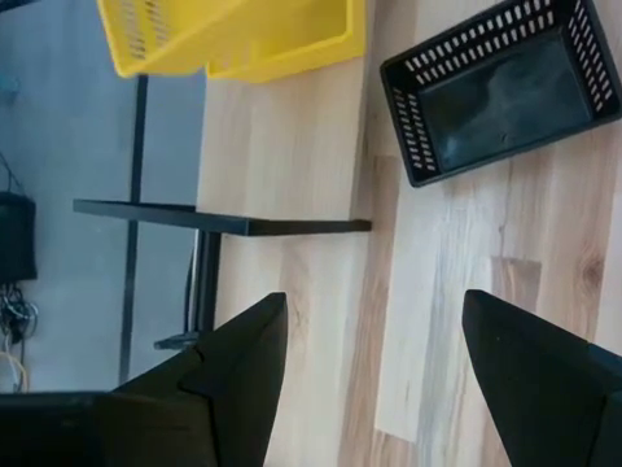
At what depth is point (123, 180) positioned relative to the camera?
6.689 ft

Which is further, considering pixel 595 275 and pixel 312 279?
pixel 312 279

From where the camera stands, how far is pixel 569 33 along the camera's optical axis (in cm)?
31.8

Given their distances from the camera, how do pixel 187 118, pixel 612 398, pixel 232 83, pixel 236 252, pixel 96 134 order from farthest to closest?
pixel 96 134 → pixel 187 118 → pixel 236 252 → pixel 232 83 → pixel 612 398

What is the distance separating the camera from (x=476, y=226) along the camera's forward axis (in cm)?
36.2

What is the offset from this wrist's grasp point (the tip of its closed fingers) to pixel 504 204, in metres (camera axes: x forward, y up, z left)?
(0.241, 0.045, -0.149)

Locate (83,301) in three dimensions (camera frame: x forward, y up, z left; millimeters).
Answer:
(2214, -351, 1167)

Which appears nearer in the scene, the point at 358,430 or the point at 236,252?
the point at 358,430

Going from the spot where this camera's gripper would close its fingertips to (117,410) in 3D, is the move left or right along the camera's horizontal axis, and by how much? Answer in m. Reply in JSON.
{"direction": "left", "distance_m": 0.035}

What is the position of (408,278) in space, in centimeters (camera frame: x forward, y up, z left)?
(39.5, -4.3, -9.4)

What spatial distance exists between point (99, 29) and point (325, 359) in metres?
2.341

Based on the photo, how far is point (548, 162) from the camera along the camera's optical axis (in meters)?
0.331

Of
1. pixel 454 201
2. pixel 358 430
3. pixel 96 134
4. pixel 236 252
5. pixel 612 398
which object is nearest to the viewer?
pixel 612 398

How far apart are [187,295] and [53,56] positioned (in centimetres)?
246.9

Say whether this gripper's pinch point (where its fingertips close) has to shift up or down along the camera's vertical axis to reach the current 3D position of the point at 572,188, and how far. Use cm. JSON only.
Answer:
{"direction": "up", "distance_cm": 5.6}

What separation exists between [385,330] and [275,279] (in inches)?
5.60

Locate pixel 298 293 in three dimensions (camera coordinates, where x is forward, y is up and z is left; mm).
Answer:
(464, -66, 13)

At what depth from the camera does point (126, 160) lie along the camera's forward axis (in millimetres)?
2028

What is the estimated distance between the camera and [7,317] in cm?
257.5

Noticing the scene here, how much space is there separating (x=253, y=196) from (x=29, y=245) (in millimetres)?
2531

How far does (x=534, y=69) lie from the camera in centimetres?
33.7

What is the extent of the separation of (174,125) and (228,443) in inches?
76.53

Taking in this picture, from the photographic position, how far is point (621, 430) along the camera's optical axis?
0.052 metres

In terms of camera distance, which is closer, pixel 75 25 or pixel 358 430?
pixel 358 430

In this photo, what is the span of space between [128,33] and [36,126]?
2.596 meters

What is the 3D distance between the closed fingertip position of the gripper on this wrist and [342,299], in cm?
33.0

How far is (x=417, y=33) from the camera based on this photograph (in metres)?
0.394
